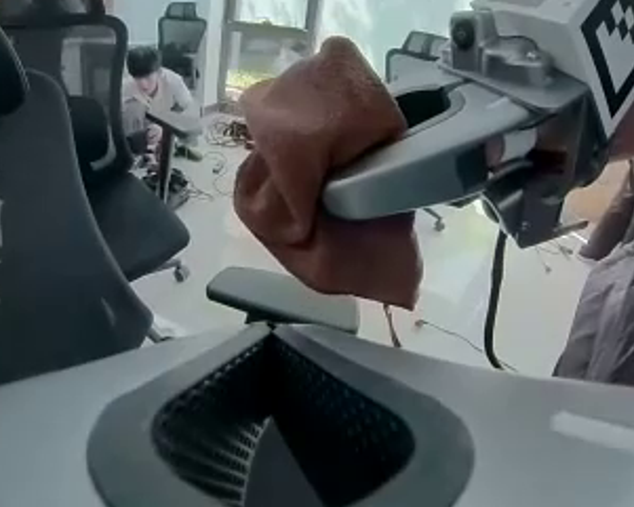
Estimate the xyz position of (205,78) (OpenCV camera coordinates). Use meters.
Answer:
(-1.117, -1.742, 2.736)

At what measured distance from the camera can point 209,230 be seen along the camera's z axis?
165.2 centimetres

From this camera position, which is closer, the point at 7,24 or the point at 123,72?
the point at 7,24

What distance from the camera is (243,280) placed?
0.521 metres

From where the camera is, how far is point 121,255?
0.757 m

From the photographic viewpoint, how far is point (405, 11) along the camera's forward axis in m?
2.313

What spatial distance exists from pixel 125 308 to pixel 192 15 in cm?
295.3

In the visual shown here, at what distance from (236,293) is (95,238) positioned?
0.873 ft

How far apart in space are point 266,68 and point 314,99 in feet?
10.699

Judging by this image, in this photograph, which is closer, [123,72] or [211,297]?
[211,297]

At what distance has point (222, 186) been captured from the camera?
79.35 inches

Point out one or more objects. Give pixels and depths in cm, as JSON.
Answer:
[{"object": "armrest", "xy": [283, 299], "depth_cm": 49.9}, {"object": "cloth", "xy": [314, 177], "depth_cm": 13.6}]

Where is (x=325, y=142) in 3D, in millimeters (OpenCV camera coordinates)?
(4, -47, 130)

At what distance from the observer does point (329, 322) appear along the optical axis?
0.469 meters

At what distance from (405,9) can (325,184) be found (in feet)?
10.316

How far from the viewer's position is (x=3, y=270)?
1.111ft

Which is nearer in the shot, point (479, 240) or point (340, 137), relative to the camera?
point (340, 137)

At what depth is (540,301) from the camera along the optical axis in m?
1.715
